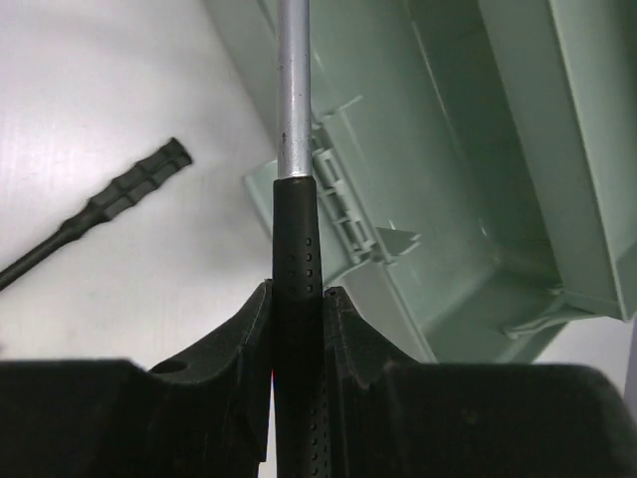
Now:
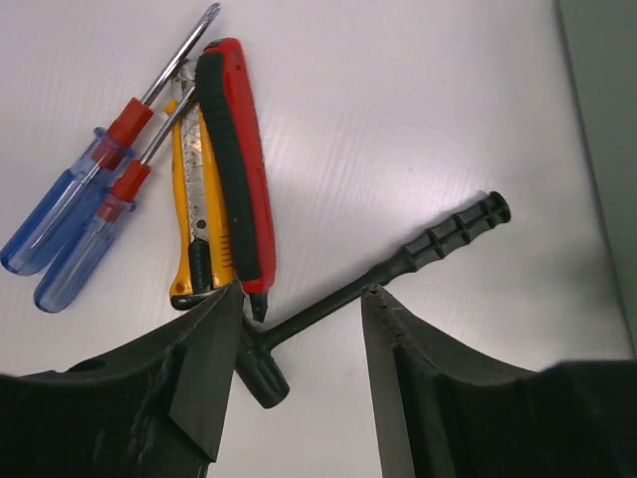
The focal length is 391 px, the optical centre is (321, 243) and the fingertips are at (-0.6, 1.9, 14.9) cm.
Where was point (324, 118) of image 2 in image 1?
out of view
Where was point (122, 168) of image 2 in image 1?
out of view
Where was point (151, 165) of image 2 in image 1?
out of view
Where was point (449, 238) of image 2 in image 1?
[136, 185]
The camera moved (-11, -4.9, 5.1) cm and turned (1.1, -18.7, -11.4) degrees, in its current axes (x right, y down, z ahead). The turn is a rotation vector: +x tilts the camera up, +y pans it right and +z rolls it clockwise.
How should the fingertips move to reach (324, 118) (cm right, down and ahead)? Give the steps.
Same point in image 1: out of view, so can't triangulate
Depth ≈ 24.3 cm
Right of the camera = (x - centre x) × depth / focal length = (324 - 321) × 24.3 / 391 = 0.2 cm
Down from the camera = (y - centre y) × depth / focal length = (118 - 243) × 24.3 / 391 = -7.8 cm
From the fingertips = (right, down, depth) - fingertips = (0.2, -7.8, 24.3) - (-0.6, 1.9, 14.9) = (0.8, -9.7, 9.4) cm
Between the fingers? no
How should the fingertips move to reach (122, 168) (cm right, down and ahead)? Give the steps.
Same point in image 1: out of view, so can't triangulate
Depth ≈ 21.8 cm
Right of the camera = (x - centre x) × depth / focal length = (122 - 321) × 21.8 / 391 = -11.1 cm
Down from the camera = (y - centre y) × depth / focal length = (168 - 243) × 21.8 / 391 = -4.2 cm
From the fingertips = (right, down, depth) - fingertips = (-11.1, -4.2, 21.8) - (-0.6, 1.9, 14.9) = (-10.5, -6.1, 6.9) cm
Between the fingers? no
